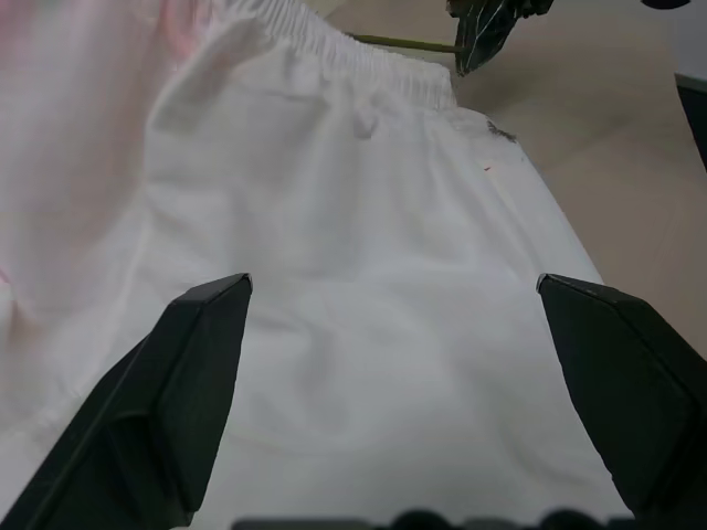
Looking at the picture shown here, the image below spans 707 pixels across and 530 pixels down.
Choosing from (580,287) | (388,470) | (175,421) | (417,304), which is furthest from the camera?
(417,304)

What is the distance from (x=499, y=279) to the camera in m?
0.204

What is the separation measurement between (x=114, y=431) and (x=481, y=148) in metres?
0.265

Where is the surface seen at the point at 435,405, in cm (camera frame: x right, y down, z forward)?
(3.0, 5.1, 15.9)

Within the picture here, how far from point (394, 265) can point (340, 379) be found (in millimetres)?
64

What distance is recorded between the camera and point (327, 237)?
0.215m

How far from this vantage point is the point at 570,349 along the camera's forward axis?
9.1cm

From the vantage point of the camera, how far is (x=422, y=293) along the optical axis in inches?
7.76

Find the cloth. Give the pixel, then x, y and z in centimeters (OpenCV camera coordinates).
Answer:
(363, 222), at (0.5, -2.3, 22.5)

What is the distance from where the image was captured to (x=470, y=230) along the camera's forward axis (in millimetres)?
225

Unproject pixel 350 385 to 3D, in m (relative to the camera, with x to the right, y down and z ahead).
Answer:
(-0.001, 0.045, 0.165)

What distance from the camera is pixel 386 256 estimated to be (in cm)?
21.0

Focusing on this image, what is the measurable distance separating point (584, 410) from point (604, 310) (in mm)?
21

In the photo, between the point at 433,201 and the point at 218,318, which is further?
the point at 433,201

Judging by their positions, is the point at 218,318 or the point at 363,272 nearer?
the point at 218,318

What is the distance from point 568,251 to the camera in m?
0.219

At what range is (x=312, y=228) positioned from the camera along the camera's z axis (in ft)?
0.713
